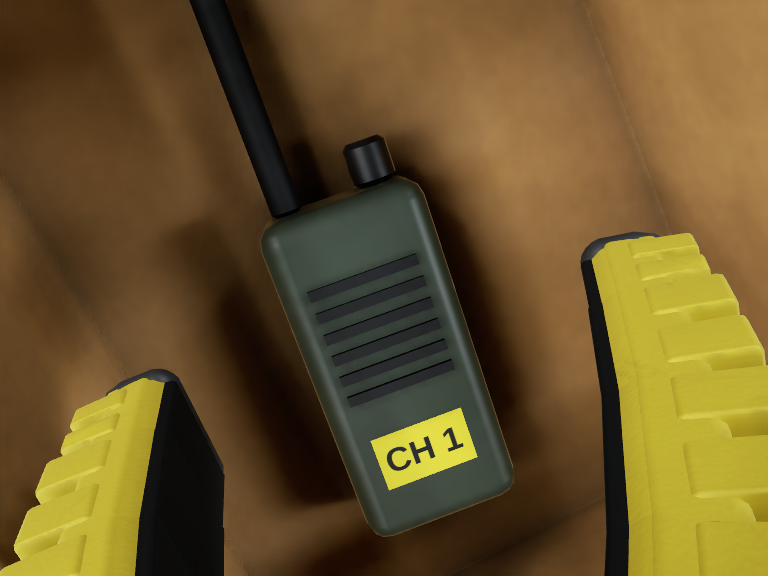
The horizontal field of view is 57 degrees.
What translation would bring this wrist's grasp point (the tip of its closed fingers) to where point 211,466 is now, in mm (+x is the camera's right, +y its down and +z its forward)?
(-36, 18, 1)

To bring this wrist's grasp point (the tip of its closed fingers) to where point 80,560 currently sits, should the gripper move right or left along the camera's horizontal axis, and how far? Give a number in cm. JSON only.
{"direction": "left", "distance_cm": 4.1}

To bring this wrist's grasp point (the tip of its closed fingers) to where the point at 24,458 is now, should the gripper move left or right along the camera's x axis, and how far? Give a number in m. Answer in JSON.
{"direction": "left", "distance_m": 0.083}

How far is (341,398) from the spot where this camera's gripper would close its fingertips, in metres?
0.08

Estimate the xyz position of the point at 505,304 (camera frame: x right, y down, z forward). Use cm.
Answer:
(4.3, 0.6, 25.0)

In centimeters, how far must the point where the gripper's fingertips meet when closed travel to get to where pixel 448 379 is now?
8.2

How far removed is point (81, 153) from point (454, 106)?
0.12m

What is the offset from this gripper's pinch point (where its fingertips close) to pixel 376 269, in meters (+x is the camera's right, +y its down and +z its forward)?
(-0.004, -0.023, 0.068)

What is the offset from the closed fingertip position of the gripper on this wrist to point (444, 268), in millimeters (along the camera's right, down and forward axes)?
(17, -23, 75)

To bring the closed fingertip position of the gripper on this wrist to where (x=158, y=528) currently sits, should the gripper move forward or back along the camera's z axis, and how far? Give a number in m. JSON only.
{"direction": "back", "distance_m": 0.040}

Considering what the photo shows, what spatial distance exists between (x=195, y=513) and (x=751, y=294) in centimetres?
18.0

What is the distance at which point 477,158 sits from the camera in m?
0.24

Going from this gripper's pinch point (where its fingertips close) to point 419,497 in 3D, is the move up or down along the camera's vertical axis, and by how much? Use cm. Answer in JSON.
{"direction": "down", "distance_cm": 5.0}

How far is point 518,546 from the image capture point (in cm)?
26.7

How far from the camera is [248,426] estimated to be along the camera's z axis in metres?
0.25

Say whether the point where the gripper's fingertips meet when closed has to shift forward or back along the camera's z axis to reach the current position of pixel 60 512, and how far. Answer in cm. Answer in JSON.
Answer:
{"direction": "back", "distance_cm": 3.6}

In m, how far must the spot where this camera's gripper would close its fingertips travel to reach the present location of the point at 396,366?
0.07

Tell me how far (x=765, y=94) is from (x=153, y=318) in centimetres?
19.0

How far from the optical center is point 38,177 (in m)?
0.22

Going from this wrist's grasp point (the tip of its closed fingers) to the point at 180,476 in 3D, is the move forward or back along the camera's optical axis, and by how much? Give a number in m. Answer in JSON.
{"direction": "back", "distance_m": 0.021}
